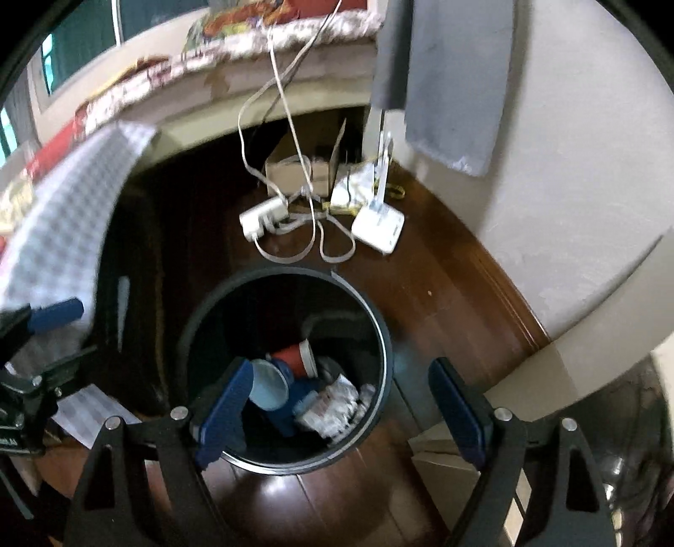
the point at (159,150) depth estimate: 47.6 cm.
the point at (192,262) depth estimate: 63.7 cm.
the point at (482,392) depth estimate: 45.2 cm.
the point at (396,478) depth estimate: 37.5 cm.
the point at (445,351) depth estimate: 50.7 cm.
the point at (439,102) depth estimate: 27.5 cm.
